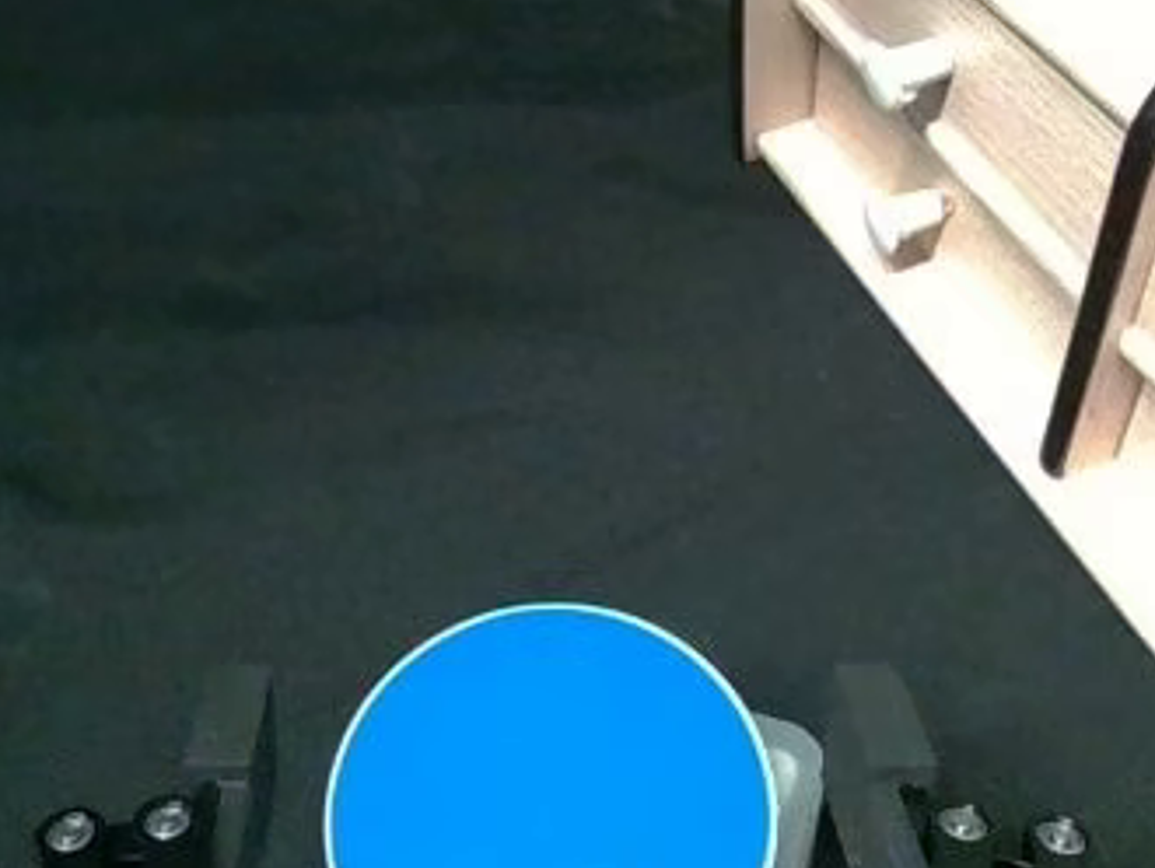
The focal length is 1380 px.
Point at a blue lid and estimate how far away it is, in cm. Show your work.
Position in the image: (547, 796)
Edge pixels: (328, 809), (772, 791)
Span in pixels = √((772 - 328)² + (809 - 791)²) = 444 px
Physical span ≈ 5.3 cm
Depth = focal length × physical span / span in pixels = 1380 × 5.3 / 444 = 16.5 cm
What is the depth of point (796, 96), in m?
0.312
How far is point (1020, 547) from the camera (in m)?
0.243
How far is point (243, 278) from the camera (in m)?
0.313
